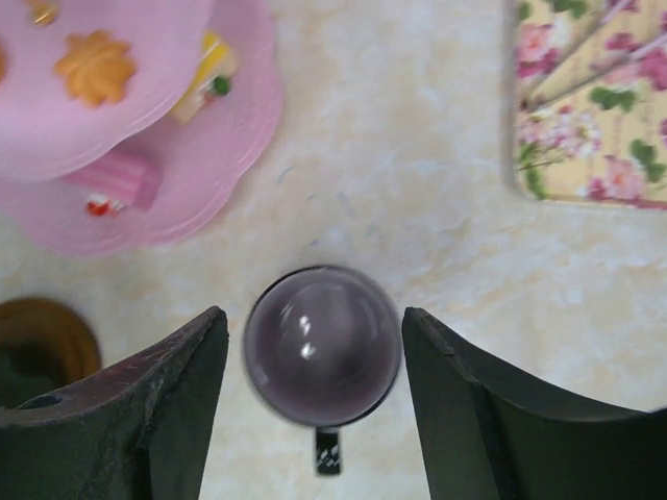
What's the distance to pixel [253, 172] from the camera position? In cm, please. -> The camera is 35.4 cm from pixel [253, 172].
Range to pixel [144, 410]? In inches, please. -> Close to 3.1 in.
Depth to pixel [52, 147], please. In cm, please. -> Pixel [52, 147] sits about 23.9 cm away.
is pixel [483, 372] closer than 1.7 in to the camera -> no
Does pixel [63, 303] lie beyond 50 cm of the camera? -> no
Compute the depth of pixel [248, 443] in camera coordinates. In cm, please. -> That's 33.4 cm.
